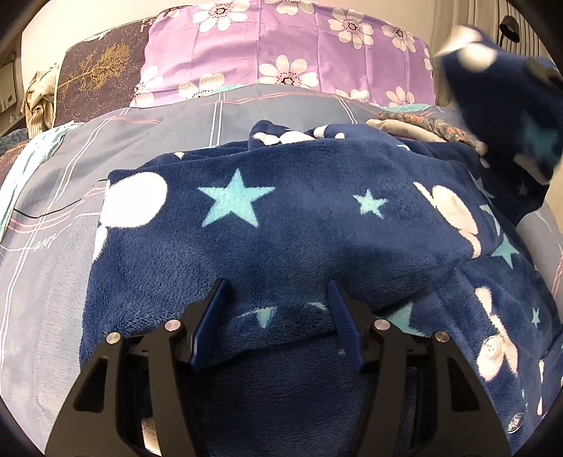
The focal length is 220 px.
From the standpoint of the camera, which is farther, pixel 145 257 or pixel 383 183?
pixel 383 183

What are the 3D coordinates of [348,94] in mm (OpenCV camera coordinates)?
(283, -561, 737)

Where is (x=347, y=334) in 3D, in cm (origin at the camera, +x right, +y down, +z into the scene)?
(2.9, 4.4, 8.1)

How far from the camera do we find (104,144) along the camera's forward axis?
31.5cm

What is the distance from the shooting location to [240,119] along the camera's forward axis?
404mm

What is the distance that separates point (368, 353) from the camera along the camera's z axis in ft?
0.21

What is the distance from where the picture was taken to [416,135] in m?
0.33

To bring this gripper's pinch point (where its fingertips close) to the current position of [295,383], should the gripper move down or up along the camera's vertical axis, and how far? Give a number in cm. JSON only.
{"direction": "down", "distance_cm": 3.8}

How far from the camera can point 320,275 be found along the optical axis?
0.12 meters

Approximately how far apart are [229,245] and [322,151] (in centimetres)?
10.7

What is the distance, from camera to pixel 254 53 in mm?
627

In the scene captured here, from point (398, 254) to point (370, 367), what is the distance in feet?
0.26

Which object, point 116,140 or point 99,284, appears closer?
point 99,284

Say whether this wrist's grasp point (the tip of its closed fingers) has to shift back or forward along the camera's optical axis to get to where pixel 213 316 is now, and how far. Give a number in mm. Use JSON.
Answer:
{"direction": "back", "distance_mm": 41}

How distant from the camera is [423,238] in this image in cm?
13.0

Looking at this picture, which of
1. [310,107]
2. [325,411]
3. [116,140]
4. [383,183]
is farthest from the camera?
[310,107]

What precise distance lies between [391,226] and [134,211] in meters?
0.19

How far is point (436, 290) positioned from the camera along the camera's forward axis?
0.370 ft

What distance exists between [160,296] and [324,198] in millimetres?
123

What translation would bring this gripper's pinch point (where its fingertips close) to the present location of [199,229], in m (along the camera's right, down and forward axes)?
(-0.052, -0.035, 0.004)

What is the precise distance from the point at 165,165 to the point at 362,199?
0.16 meters

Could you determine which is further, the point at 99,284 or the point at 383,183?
the point at 383,183

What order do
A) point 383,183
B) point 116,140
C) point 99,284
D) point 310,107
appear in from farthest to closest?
point 310,107 > point 116,140 > point 383,183 > point 99,284

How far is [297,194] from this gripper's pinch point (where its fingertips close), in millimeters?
64

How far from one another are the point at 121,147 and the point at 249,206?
37.7 centimetres

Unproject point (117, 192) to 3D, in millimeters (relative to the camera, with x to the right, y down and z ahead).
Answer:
(-135, -31, 142)

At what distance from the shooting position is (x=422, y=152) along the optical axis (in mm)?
244
